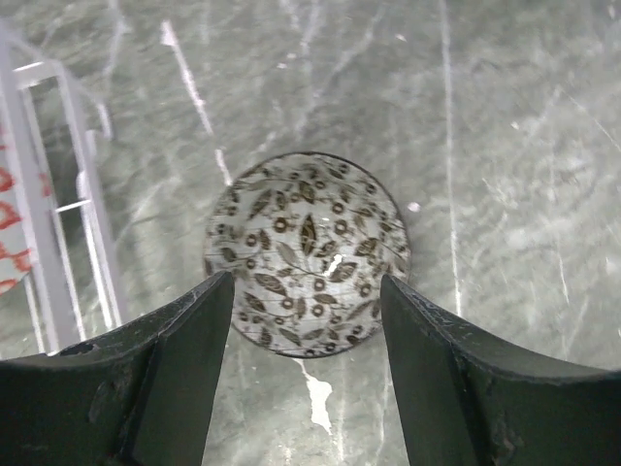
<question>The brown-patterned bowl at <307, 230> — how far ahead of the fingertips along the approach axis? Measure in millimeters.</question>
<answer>That'd be 90 mm.</answer>
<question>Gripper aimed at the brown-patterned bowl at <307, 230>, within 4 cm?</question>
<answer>Nope</answer>
